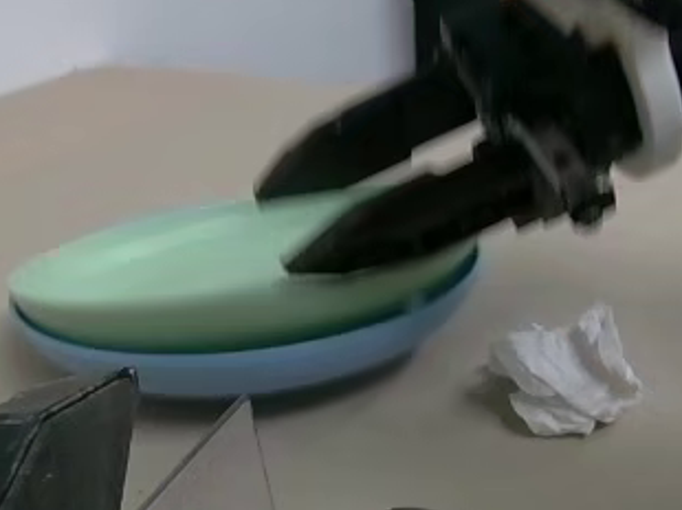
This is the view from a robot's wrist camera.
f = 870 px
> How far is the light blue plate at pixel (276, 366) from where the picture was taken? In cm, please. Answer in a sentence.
From the look of it, the light blue plate at pixel (276, 366) is 27.2 cm from the camera.
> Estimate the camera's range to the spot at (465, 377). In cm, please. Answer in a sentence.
The spot at (465, 377) appears at a camera distance of 31.4 cm.
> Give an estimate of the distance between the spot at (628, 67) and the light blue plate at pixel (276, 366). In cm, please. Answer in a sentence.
The actual distance between the spot at (628, 67) and the light blue plate at pixel (276, 366) is close to 13.5 cm.
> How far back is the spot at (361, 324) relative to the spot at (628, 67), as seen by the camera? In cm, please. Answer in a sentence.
The front-to-back separation from the spot at (628, 67) back to the spot at (361, 324) is 6.0 cm.
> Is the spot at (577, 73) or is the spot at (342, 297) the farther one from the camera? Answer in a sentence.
Comparing the spot at (577, 73) with the spot at (342, 297), the object at greater depth is the spot at (342, 297).
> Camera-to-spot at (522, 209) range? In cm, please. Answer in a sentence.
Relative to the camera, the spot at (522, 209) sits at a depth of 24.6 cm.
